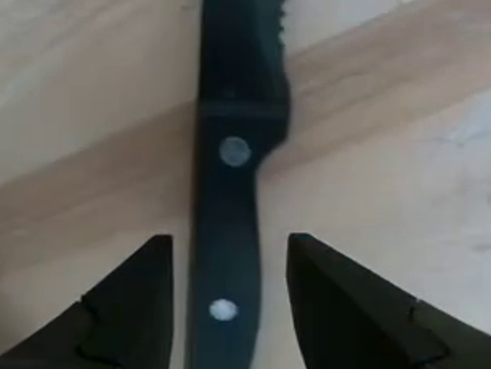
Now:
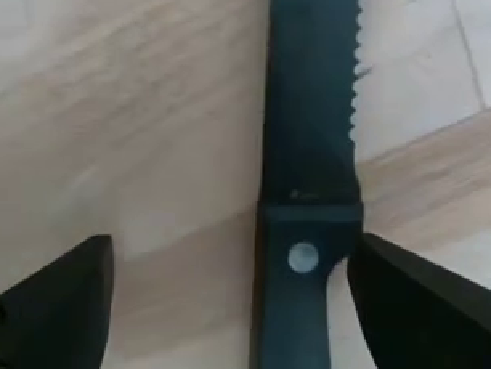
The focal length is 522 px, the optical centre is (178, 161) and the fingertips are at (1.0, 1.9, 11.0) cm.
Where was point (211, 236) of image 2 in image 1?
[146, 132]
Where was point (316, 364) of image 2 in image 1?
[248, 254]
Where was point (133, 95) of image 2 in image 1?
out of view
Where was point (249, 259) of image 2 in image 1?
[183, 152]
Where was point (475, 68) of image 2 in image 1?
out of view
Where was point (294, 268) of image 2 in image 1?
[226, 162]
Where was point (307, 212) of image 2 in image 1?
[237, 108]
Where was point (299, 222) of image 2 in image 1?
[230, 117]
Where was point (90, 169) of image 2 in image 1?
[28, 68]
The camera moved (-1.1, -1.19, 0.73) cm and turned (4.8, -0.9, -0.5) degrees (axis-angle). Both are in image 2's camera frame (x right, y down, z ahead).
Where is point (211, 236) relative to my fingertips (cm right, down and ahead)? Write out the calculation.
In image 1: (146, 132)
Lens distortion: small
With the camera's turn undone = (146, 132) rotated by (-4.8, 0.9, 0.5) degrees = (154, 176)
Disparity in y = 176 - 236 = -60 px
Pixels from centre = 176 - 161 = 15 px
Depth = (focal length * move down - pixels from centre * move ahead) / disparity = (522 * (-1.19) - 15 * 0.73) / (-60) = (-621.18 - 10.95) / (-60) = -632.13 / (-60) = 10.5 cm
Right of the camera = (x - centre x) * depth / focal length = (211 - 178) * 10.5 / 522 = 0.7 cm
Down from the camera = (y - centre y) * depth / focal length = (236 - 161) * 10.5 / 522 = 1.5 cm
Offset = (right, down, depth) - fingertips = (0.7, 1.5, 10.5) - (1.0, 1.9, 11.0) = (-0.3, -0.4, -0.5) cm
Between the fingers? yes
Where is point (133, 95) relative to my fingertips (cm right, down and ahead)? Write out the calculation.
In image 1: out of view, so can't triangulate
Depth ~ 9.1 cm
Right of the camera = (x - centre x) * depth / focal length = (133 - 178) * 9.1 / 522 = -0.8 cm
Down from the camera = (y - centre y) * depth / focal length = (95 - 161) * 9.1 / 522 = -1.2 cm
Offset = (right, down, depth) - fingertips = (-0.8, -1.2, 9.1) - (1.0, 1.9, 11.0) = (-1.8, -3.1, -1.9) cm
Between the fingers? no
